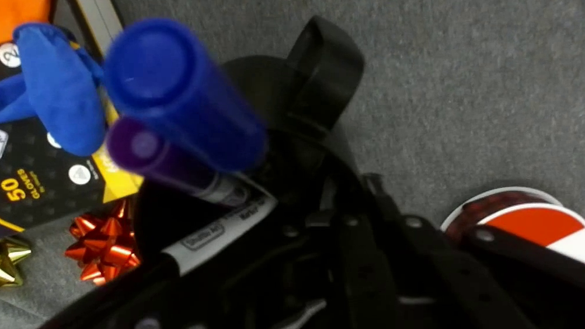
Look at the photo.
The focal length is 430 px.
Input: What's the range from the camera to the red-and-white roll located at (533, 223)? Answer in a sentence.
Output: It's roughly 27.0 cm from the lens.
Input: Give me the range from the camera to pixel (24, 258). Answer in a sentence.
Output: It's about 30.1 cm away.
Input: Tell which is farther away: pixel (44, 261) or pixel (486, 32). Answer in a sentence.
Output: Pixel (44, 261) is more distant.
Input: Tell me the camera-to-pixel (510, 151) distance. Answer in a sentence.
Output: I'd say 27.9 cm.
